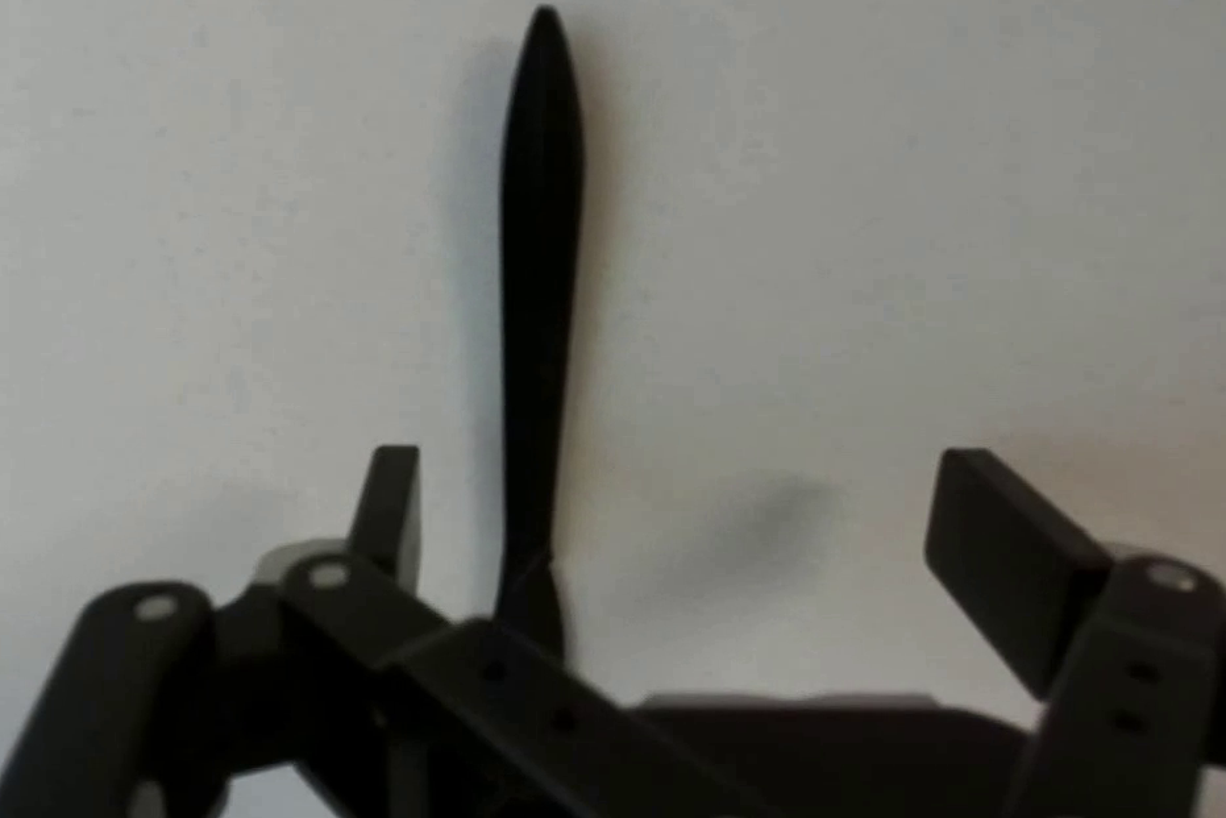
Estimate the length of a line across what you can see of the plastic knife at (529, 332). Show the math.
Physical span ≈ 1.2 cm
Edge pixels: (500, 332), (572, 332)
Apparent span = 572 - 500 = 72 px
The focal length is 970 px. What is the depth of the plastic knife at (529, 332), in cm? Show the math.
Depth = focal length * physical span / apparent span = 970 * 1.2 / 72 = 16.2 cm
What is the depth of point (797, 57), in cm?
14.6
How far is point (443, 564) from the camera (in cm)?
18.8
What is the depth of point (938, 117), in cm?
14.9
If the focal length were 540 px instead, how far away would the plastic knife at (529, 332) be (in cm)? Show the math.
Depth = focal length * physical span / apparent span = 540 * 1.2 / 72 = 9.0 cm
